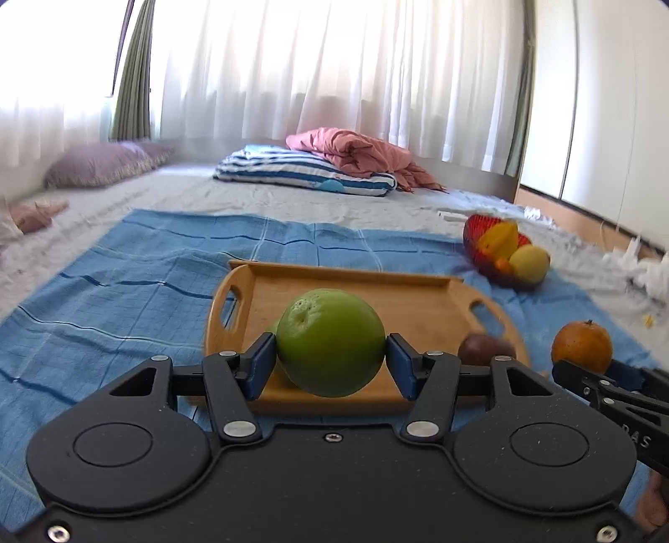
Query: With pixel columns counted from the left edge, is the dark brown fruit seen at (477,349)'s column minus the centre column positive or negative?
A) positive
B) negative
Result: A
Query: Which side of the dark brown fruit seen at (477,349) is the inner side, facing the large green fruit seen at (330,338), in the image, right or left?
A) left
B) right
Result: A
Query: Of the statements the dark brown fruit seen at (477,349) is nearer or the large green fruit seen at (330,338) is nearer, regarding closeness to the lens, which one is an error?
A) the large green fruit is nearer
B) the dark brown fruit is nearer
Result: B
